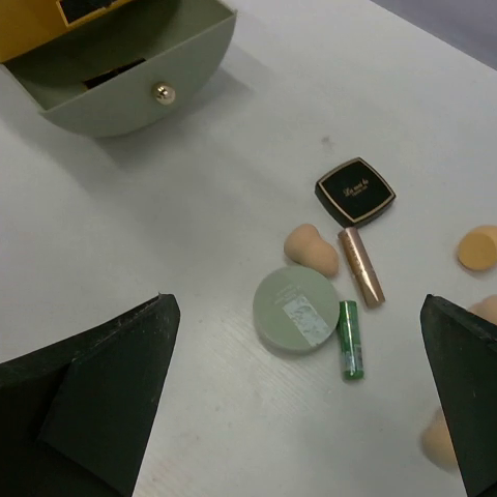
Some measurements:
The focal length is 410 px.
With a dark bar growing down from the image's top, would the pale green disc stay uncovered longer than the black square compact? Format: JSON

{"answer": "yes"}

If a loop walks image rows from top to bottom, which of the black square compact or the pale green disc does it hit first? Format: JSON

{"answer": "the black square compact"}

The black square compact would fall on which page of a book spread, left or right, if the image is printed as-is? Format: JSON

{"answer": "right"}

